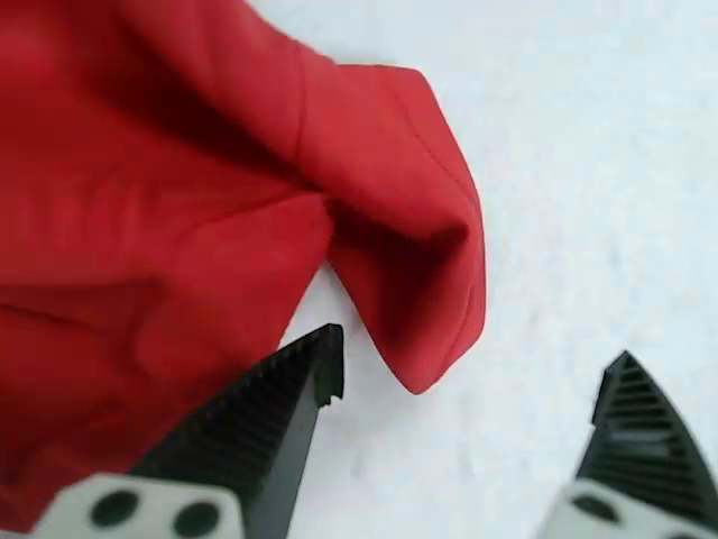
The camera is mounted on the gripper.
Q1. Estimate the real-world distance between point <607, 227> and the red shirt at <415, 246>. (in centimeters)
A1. approx. 6.9 cm

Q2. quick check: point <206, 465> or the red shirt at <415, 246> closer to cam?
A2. point <206, 465>

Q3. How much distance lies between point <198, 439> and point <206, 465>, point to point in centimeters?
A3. approx. 0.7 cm

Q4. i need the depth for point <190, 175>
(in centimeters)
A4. approx. 16.9 cm

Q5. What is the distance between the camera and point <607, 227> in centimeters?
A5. approx. 17.5 cm

